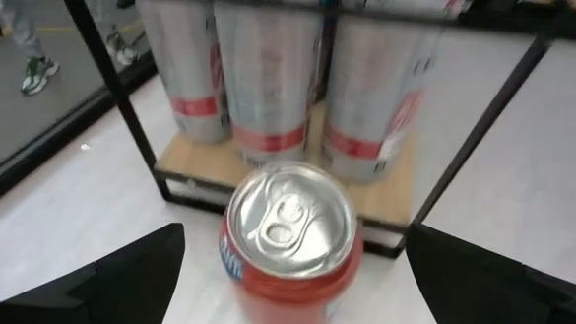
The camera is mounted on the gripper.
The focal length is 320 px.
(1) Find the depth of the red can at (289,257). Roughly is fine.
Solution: 12 centimeters
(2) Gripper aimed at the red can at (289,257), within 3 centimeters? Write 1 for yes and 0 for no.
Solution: 1
